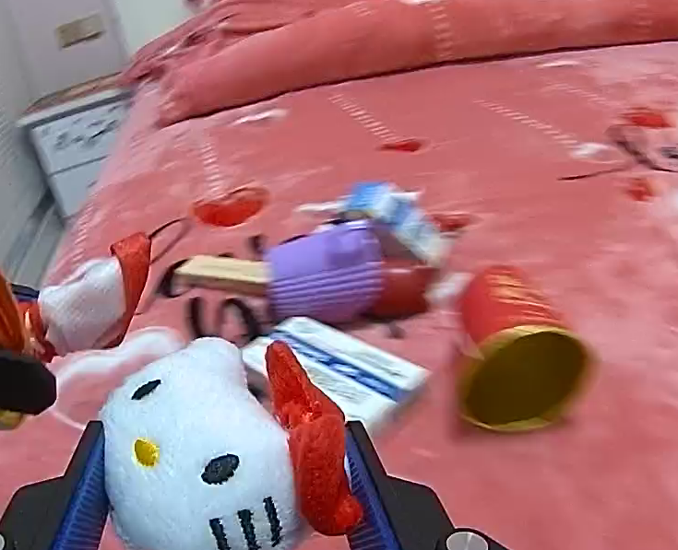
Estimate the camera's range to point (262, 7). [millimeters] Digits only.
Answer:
1261
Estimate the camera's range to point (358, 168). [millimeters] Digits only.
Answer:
643
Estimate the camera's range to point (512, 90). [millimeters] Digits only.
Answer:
848
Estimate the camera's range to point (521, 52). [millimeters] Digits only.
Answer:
1053
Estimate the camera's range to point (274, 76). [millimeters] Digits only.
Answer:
956
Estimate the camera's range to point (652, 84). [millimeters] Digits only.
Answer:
836
